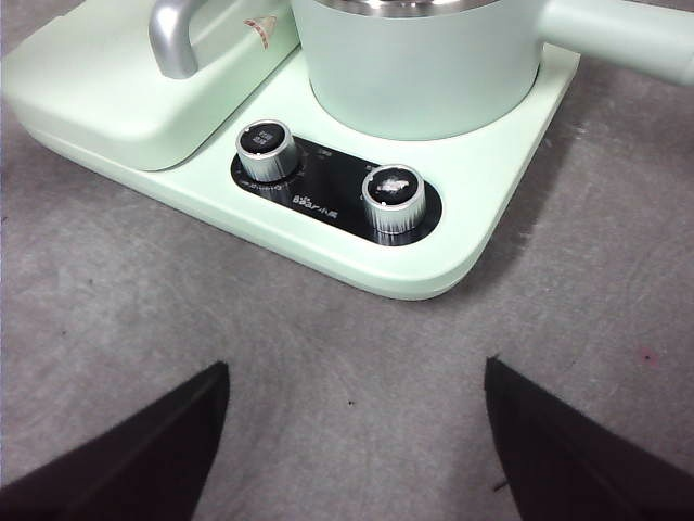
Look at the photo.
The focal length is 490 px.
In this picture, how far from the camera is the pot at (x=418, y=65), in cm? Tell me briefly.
Estimated at 25.4 cm.
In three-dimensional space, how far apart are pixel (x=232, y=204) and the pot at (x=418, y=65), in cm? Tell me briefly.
That's roughly 13.0 cm.
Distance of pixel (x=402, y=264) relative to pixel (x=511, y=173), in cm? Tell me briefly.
Looks like 8.5 cm.
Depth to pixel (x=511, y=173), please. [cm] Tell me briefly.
Maybe 27.7 cm.
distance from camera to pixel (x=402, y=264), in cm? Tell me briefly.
Its depth is about 25.2 cm.
